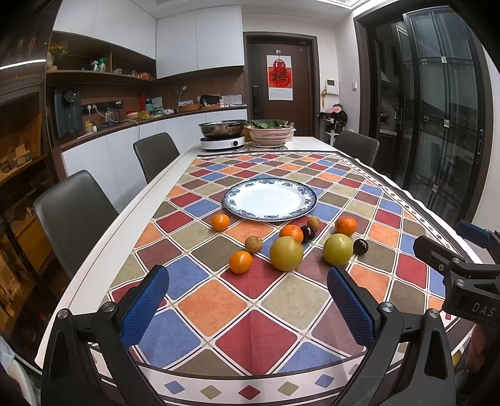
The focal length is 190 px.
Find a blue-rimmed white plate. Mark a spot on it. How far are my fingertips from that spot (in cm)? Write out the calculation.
Where the fingertips would meet: at (247, 262), depth ≈ 13.1 cm
Blue-rimmed white plate: at (264, 199), depth ≈ 45.8 cm
Forward = object depth − fingertip depth = 45.8 − 13.1 = 32.7 cm
Right of the fingertips ≈ 4.1 cm
Down from the fingertips ≈ -6.6 cm
Distance = √(forward² + right² + down²) = √(32.7² + 4.1² + (-6.6)²) = 33.6 cm
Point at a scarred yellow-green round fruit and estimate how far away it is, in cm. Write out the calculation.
Location: (285, 253)
Edge pixels: (273, 266), (298, 241)
Span in pixels = √((298 − 273)² + (266 − 241)²) = 35 px
True span ≈ 4.7 cm
Distance = focal length × true span ÷ span in pixels = 190 × 4.7 ÷ 35 = 25.5 cm
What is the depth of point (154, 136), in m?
0.98
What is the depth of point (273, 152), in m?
0.88
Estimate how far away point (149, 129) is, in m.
1.42
